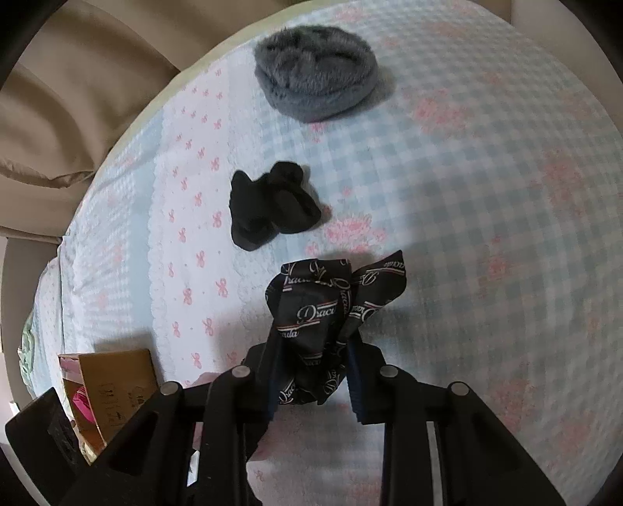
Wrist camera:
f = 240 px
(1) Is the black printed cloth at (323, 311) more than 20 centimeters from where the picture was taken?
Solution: no
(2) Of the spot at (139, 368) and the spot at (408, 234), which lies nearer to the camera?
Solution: The spot at (408, 234) is closer to the camera.
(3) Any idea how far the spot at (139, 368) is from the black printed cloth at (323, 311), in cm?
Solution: I'd say 26 centimeters.
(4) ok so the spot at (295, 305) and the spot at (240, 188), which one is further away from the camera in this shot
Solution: I'd go with the spot at (240, 188).
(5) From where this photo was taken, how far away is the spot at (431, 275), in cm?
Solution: Approximately 13 centimeters.
